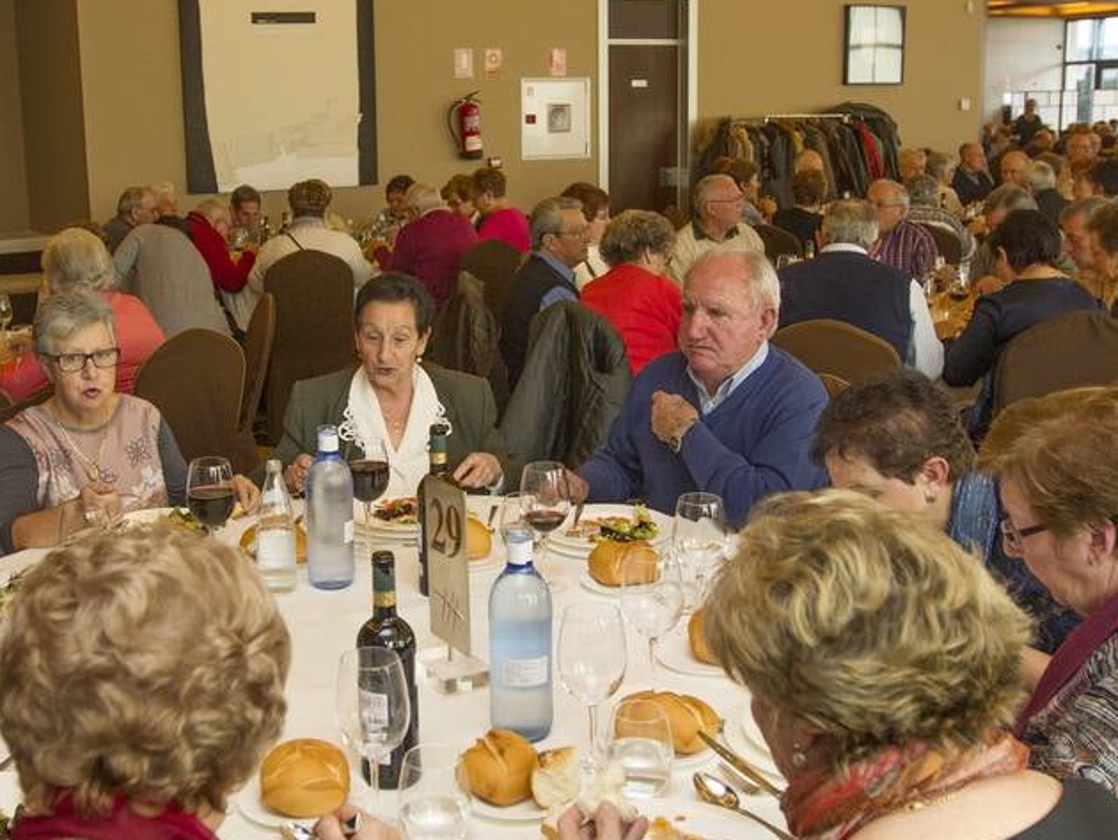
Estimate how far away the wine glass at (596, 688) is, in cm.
190.3
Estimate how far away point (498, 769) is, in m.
1.87
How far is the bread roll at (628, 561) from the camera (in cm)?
251.6
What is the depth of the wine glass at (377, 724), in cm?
183.3
